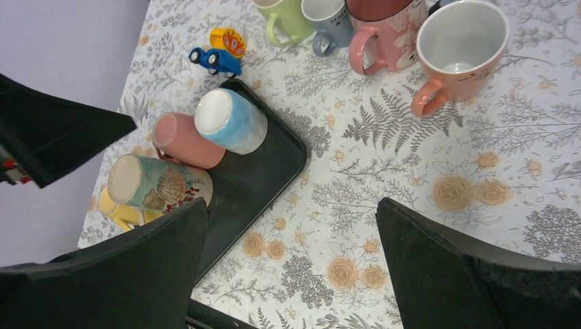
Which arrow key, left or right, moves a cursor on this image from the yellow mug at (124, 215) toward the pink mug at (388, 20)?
Right.
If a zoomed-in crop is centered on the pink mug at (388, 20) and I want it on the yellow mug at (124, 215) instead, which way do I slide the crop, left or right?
Left.
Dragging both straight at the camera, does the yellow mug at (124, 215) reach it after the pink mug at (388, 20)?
Yes.
